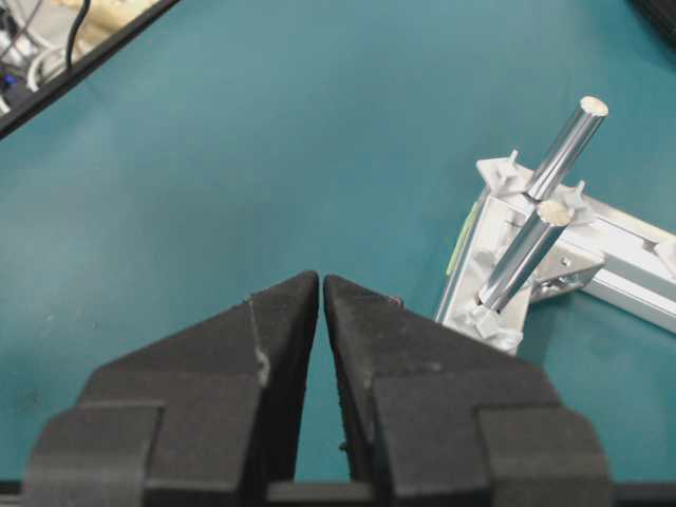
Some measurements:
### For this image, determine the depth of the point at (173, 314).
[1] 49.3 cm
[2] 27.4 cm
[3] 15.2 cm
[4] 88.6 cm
[2] 27.4 cm

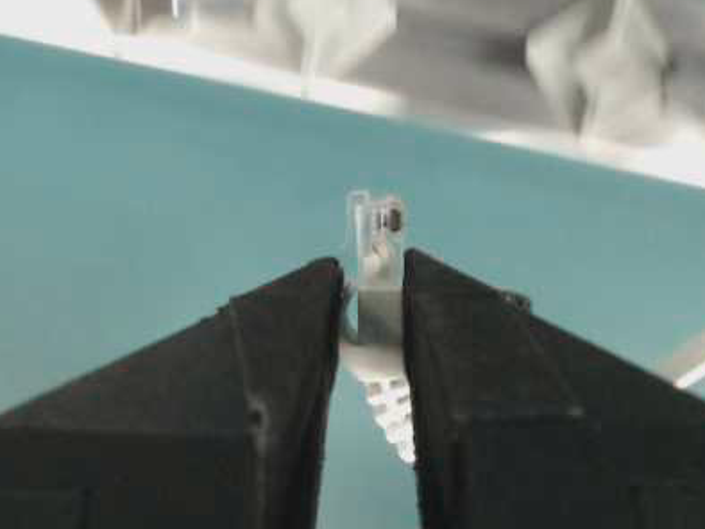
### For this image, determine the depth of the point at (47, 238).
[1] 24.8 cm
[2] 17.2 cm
[1] 24.8 cm

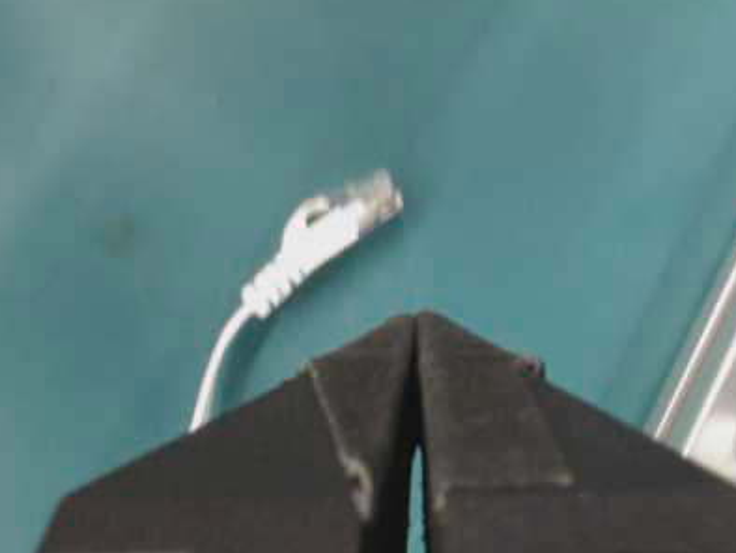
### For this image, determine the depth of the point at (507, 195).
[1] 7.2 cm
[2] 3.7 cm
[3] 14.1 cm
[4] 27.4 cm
[4] 27.4 cm

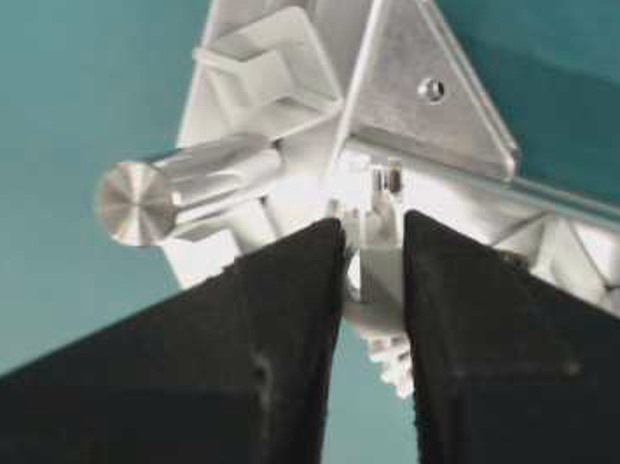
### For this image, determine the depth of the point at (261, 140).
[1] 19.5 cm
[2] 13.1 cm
[1] 19.5 cm

